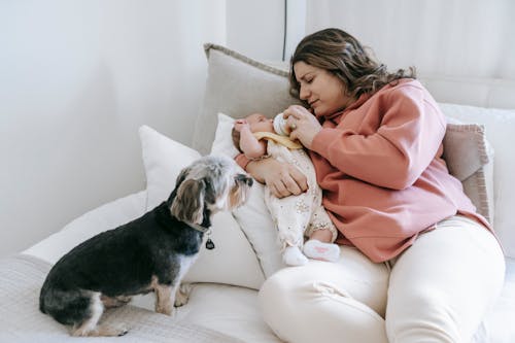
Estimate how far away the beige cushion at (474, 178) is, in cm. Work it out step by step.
Endpoints: (481, 124), (483, 216)
Actual size ~ 30.7 cm
Size in the image = sqrt((483 - 481)**2 + (216 - 124)**2) = 92 px
Focal length ~ 450 px
Depth = focal length * actual size / size in the image = 450 * 30.7 / 92 = 150.2 cm
